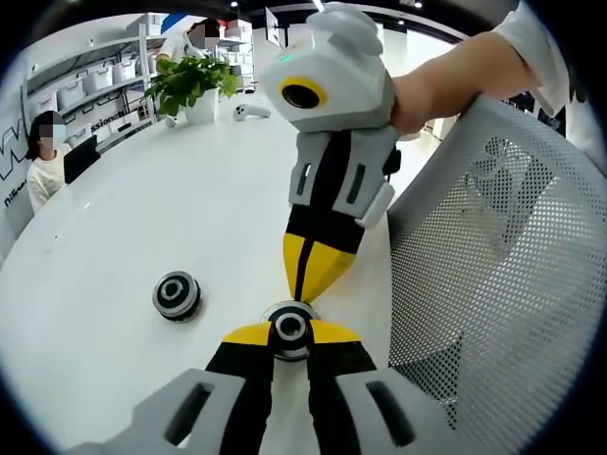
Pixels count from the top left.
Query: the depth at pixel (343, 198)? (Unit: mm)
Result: Approximately 126 millimetres
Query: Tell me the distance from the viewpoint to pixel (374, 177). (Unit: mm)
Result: Approximately 117 millimetres
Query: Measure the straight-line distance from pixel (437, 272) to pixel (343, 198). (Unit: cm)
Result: Approximately 11.2 centimetres
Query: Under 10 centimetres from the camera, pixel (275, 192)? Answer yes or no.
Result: No
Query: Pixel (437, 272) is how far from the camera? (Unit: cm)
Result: Approximately 15.2 centimetres
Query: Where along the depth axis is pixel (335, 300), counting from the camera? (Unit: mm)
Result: Approximately 158 millimetres
